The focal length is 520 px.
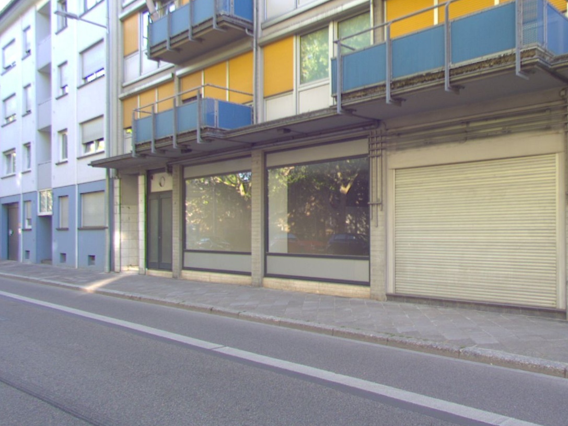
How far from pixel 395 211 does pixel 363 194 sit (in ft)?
38.8

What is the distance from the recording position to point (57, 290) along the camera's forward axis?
645 inches

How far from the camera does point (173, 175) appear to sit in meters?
16.6

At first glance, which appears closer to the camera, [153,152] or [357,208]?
[153,152]

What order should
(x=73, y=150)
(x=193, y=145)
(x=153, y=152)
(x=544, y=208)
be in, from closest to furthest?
(x=544, y=208)
(x=193, y=145)
(x=153, y=152)
(x=73, y=150)

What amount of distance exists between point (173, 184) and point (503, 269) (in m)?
11.0

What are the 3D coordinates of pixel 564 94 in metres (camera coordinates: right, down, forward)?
(4.33, -1.79, 7.57)

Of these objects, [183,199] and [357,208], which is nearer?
[183,199]

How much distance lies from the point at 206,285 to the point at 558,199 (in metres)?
9.68

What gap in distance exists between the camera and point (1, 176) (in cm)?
3113

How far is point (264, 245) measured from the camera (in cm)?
1327

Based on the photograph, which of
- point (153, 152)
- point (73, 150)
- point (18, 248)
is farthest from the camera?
point (18, 248)

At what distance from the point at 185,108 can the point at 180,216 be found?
4.05 m

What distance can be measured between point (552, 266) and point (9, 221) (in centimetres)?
2988

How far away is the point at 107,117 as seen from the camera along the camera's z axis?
19726mm

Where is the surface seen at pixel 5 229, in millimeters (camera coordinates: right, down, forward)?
(-15140, 934, 31368)

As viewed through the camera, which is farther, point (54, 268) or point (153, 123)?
point (54, 268)

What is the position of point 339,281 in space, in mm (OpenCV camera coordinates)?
(1237, 1467, 11380)

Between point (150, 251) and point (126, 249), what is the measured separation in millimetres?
2051

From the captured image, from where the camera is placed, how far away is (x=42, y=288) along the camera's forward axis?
17.1 metres

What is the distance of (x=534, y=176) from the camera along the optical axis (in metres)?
7.99

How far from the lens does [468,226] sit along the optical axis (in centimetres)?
887

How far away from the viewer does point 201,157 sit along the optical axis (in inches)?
597
